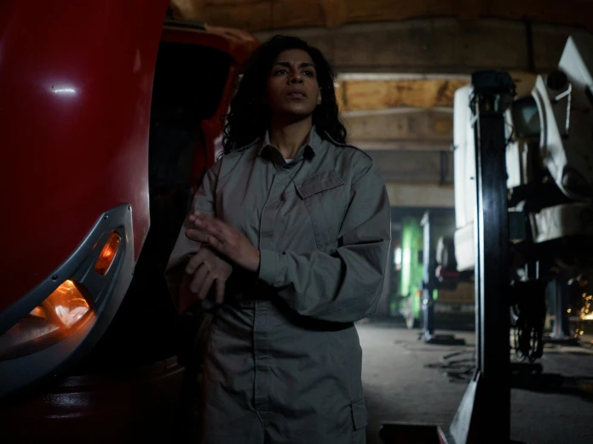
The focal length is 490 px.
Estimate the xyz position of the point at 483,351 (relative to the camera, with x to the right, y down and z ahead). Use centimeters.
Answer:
(92, 64, 241)

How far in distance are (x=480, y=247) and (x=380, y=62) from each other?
4.64m

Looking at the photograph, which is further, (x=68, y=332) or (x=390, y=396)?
(x=390, y=396)

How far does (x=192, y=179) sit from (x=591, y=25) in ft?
19.5

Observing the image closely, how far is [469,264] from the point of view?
501 cm

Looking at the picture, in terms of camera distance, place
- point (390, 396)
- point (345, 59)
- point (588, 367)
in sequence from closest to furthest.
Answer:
point (390, 396) < point (588, 367) < point (345, 59)

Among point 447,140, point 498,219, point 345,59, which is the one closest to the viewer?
point 498,219

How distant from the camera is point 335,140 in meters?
1.42

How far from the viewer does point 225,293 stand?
1.22 m

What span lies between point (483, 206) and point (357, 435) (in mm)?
1638

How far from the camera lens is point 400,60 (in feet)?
21.5

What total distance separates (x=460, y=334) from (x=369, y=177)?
8712mm

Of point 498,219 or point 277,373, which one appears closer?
point 277,373

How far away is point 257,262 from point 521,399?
347cm

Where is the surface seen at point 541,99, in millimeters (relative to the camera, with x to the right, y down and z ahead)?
(2090, -1043, 4194)

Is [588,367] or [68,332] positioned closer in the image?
[68,332]

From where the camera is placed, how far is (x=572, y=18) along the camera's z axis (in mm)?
6341

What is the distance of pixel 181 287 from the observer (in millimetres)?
1159

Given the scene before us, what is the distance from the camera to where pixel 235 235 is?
3.55ft

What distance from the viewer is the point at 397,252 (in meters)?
14.4

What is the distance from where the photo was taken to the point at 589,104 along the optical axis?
3.91 meters

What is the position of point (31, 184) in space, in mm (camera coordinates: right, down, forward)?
(-651, -93, 1219)

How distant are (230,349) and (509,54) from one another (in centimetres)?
660
